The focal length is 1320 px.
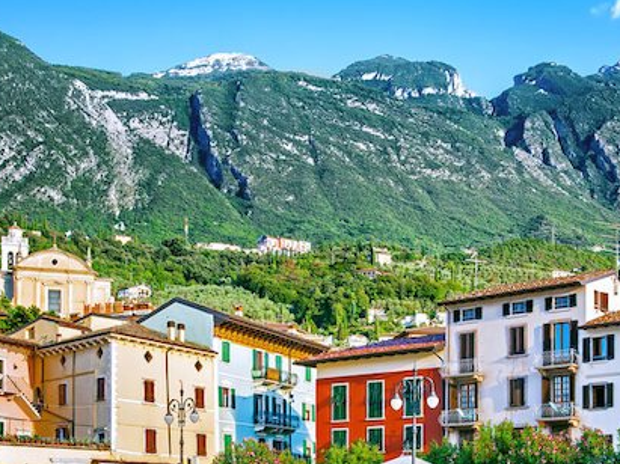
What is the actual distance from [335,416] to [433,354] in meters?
7.35

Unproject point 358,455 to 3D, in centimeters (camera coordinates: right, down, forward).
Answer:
(232, 1079, 6313)

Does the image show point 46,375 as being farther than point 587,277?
Yes

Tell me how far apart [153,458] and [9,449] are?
1070cm

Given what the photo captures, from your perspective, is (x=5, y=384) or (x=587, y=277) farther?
(x=5, y=384)

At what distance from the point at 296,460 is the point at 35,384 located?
727 inches

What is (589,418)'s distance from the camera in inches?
2495

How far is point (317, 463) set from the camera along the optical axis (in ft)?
227

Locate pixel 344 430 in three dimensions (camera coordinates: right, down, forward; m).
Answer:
(1.96, 11.28, 74.60)

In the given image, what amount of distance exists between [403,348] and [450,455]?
589 inches

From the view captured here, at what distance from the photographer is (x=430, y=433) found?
71.0 m

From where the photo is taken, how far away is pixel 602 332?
63.4 metres

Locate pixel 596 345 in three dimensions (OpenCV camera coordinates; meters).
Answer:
(14.02, 5.56, 63.71)

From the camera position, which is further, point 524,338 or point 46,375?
point 46,375

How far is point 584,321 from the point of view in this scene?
64.7 m

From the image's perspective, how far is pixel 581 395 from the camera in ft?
210

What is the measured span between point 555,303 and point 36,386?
32.8 meters

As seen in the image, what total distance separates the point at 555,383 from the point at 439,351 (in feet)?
26.8

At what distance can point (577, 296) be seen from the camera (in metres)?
65.3

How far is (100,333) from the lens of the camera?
75.5 metres

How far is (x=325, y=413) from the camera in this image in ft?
249
